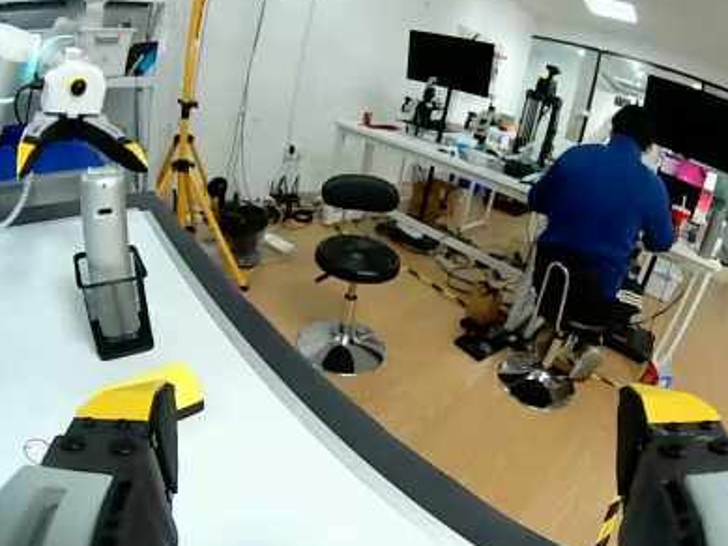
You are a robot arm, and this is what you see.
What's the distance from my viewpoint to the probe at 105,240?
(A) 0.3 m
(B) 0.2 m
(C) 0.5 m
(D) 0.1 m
A
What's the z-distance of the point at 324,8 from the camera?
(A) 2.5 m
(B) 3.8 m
A
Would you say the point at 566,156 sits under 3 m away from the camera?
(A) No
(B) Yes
B
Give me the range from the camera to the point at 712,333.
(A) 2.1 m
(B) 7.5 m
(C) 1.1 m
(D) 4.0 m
A
